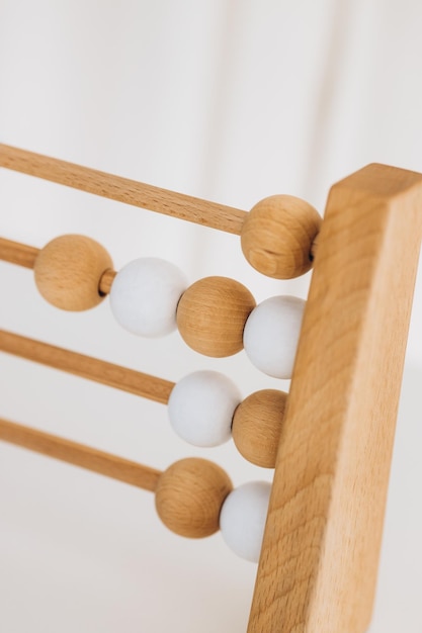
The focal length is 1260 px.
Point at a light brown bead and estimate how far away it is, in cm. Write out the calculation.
Position in the image: (191, 496)
Opposite edges: (180, 535), (203, 459)
Size in pixels = sqrt((203 - 180)^2 + (535 - 459)^2) = 79 px
True size ≈ 2.6 cm
Depth = focal length * true size / size in pixels = 1260 * 2.6 / 79 = 41.5 cm
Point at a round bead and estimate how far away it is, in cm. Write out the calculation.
Position in the image: (280, 236)
Opposite edges: (268, 276), (291, 195)
Size in pixels = sqrt((291 - 268)^2 + (276 - 195)^2) = 84 px
True size ≈ 2.4 cm
Depth = focal length * true size / size in pixels = 1260 * 2.4 / 84 = 36.0 cm
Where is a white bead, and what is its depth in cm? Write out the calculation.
Position in the image: (246, 519)
Opposite edges: (240, 555), (251, 481)
Size in pixels = sqrt((251 - 240)^2 + (555 - 481)^2) = 75 px
True size ≈ 2.3 cm
Depth = focal length * true size / size in pixels = 1260 * 2.3 / 75 = 38.6 cm
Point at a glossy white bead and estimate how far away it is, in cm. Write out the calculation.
Position in the image: (274, 335)
Opposite edges: (268, 375), (281, 296)
Size in pixels = sqrt((281 - 268)^2 + (375 - 296)^2) = 80 px
True size ≈ 2.3 cm
Depth = focal length * true size / size in pixels = 1260 * 2.3 / 80 = 36.2 cm
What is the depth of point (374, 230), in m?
0.329
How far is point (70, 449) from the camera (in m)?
0.467
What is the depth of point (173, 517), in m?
0.415
